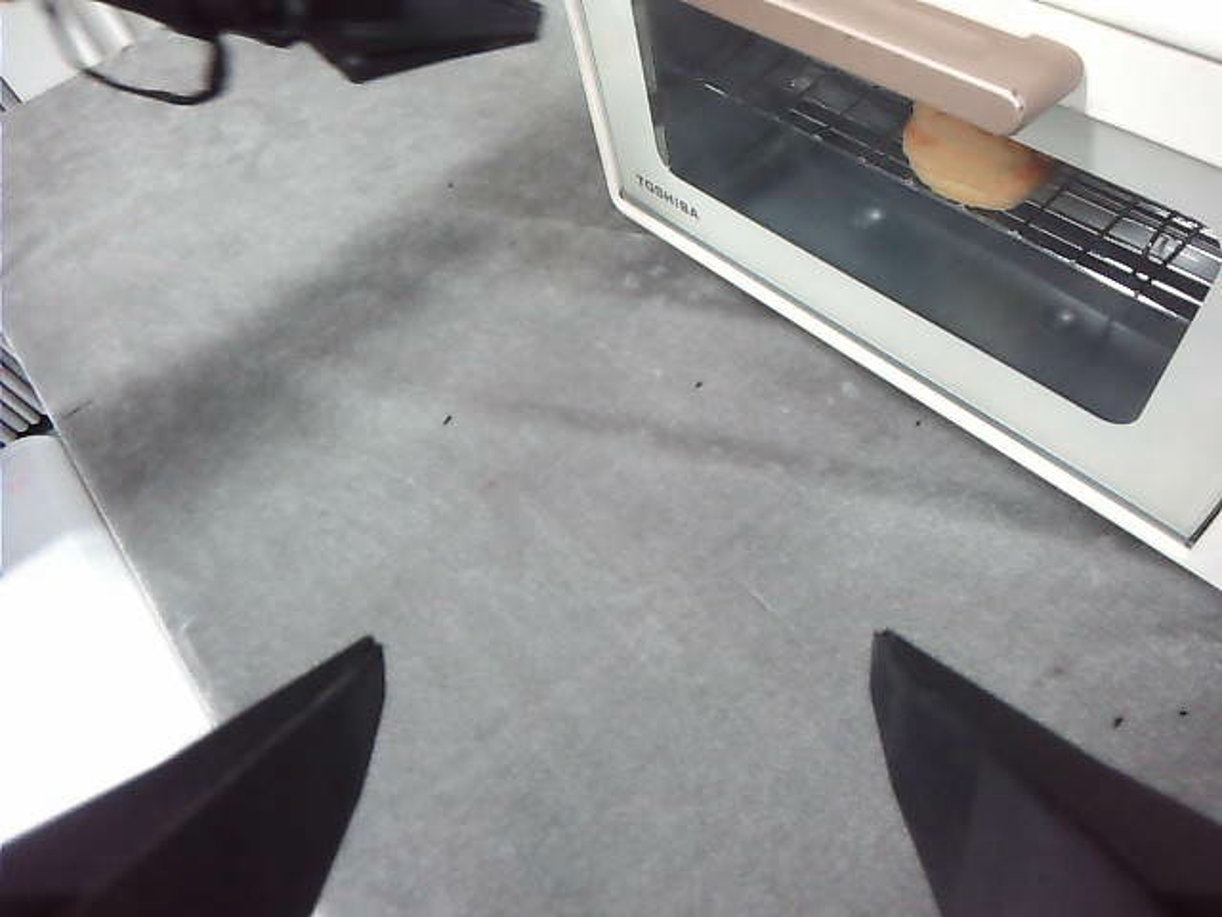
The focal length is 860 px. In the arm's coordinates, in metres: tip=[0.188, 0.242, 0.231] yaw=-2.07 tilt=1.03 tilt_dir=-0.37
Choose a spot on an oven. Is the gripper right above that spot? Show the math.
Oven: at (1054, 319)
Going straight down, the gripper lands: below the image
Offset right in the image ≈ 0.129 m
Offset up in the image ≈ 0.176 m
Image right, in the arm's axes = (cos(yaw), sin(yaw)) = (cos(-2.07), sin(-2.07)) = (-0.479, -0.878)
Image up, in the arm's axes = (-sin(yaw), cos(yaw)) = (0.878, -0.479)
Move = offset right × image right + offset up × image up = 0.129 × (-0.479, -0.878) + 0.176 × (0.878, -0.479) = (0.093, -0.198) m
Goal = tip + move = (0.188, 0.242) + (0.093, -0.198) = (0.281, 0.044) m
Length of the move = √(0.093² + (-0.198)²) = 0.219 m
Lined up (within 0.02 m)? 0.219 ≥ 0.02, so no
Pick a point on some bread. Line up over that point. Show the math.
Bread: at (982, 170)
Going straight down, the gripper lands: below the image
Offset right in the image ≈ 0.102 m
Offset up in the image ≈ 0.196 m
Image right, in the arm's axes = (cos(yaw), sin(yaw)) = (cos(-2.07), sin(-2.07)) = (-0.479, -0.878)
Image up, in the arm's axes = (-sin(yaw), cos(yaw)) = (0.878, -0.479)
Move = offset right × image right + offset up × image up = 0.102 × (-0.479, -0.878) + 0.196 × (0.878, -0.479) = (0.123, -0.183) m
Goal = tip + move = (0.188, 0.242) + (0.123, -0.183) = (0.311, 0.059) m
Length of the move = √(0.123² + (-0.183)²) = 0.220 m
Already lined up (within 0.02 m)? 0.220 ≥ 0.02, so no
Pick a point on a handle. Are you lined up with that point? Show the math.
Handle: at (990, 77)
Going straight down, the gripper lands: below the image
Offset right in the image ≈ 0.084 m
Offset up in the image ≈ 0.144 m
Image right, in the arm's axes = (cos(yaw), sin(yaw)) = (cos(-2.07), sin(-2.07)) = (-0.479, -0.878)
Image up, in the arm's axes = (-sin(yaw), cos(yaw)) = (0.878, -0.479)
Move = offset right × image right + offset up × image up = 0.084 × (-0.479, -0.878) + 0.144 × (0.878, -0.479) = (0.086, -0.143) m
Goal = tip + move = (0.188, 0.242) + (0.086, -0.143) = (0.274, 0.099) m
Length of the move = √(0.086² + (-0.143)²) = 0.167 m
Lined up (within 0.02 m)? 0.167 ≥ 0.02, so no
